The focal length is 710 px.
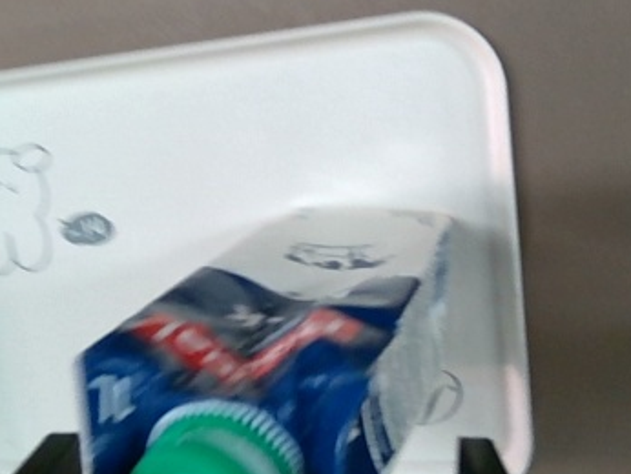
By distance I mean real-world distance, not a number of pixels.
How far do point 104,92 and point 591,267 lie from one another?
0.765ft

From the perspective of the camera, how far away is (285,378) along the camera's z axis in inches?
5.68

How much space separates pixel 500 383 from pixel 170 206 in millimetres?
170

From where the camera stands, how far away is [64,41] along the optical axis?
0.33 m

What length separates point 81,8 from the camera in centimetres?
32.6

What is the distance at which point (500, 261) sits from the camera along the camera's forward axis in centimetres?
30.0

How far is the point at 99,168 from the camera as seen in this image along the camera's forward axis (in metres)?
0.34

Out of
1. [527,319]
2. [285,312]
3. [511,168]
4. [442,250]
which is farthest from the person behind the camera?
[527,319]

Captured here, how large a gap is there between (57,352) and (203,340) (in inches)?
9.28

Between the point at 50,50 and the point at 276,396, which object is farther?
the point at 50,50

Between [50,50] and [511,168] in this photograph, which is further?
[50,50]

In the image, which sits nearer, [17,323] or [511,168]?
[511,168]

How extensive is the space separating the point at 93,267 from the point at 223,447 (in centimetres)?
23.6

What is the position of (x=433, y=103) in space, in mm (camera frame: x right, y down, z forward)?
(49, -56, 292)

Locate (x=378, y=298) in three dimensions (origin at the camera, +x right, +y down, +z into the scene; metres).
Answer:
(0.017, 0.016, 0.189)

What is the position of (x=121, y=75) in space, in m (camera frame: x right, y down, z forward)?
(-0.090, -0.075, 0.326)

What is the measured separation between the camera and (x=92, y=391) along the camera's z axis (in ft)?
0.49

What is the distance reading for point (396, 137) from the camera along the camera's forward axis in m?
0.30

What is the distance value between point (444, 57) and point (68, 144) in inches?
7.16

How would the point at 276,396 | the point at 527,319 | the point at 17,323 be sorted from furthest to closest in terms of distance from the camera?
the point at 17,323 > the point at 527,319 > the point at 276,396

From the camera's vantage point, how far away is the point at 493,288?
30.3 centimetres

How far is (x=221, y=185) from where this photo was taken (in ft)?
1.06

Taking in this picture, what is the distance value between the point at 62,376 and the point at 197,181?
0.428ft
